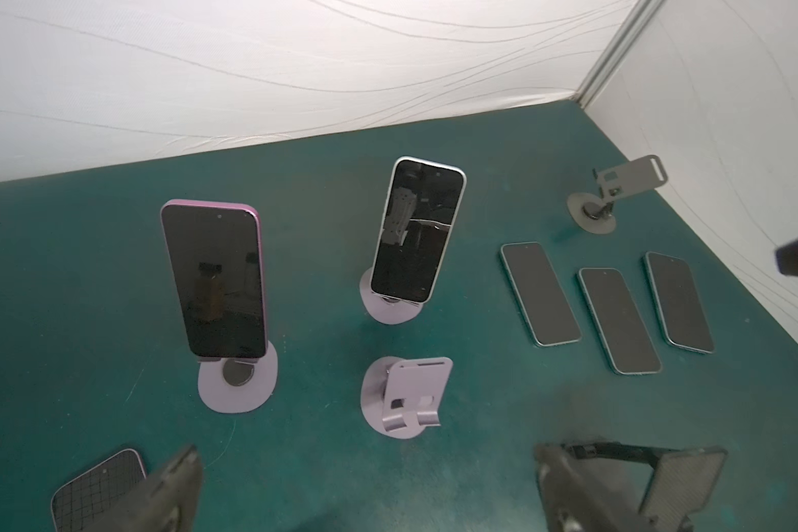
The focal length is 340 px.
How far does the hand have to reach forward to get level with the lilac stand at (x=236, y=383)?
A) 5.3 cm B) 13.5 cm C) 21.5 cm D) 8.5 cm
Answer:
C
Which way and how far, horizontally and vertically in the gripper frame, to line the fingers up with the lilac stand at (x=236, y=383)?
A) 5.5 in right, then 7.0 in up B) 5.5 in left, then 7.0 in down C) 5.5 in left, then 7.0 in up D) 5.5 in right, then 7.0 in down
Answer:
B
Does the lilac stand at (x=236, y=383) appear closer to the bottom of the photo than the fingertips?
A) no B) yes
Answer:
A
